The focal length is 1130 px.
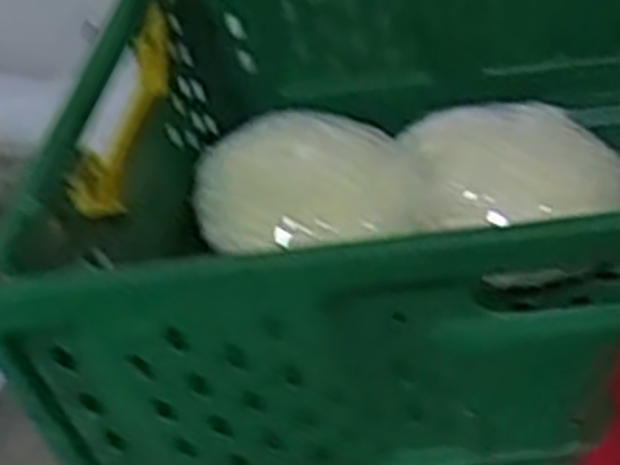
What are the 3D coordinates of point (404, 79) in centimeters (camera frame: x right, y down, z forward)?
(7.5, -11.8, 88.1)

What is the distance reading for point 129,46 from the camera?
0.737 m

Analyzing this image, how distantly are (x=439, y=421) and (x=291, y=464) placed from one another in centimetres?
8.4

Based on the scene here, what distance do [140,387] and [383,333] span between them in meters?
0.124

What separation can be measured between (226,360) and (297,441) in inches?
2.70

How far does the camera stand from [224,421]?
23.00 inches

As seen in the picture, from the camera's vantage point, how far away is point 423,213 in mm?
711

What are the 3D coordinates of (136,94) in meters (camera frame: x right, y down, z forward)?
(-0.103, -0.085, 0.736)

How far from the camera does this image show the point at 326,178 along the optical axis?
0.753 meters

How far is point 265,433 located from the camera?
59.1 centimetres

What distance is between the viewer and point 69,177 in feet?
2.100

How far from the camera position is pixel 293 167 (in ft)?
2.499

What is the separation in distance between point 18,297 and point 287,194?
247mm

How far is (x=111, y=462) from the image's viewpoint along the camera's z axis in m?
0.635

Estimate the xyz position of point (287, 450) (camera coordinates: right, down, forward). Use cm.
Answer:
(-1.0, 11.5, 59.9)

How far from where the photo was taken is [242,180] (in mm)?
768
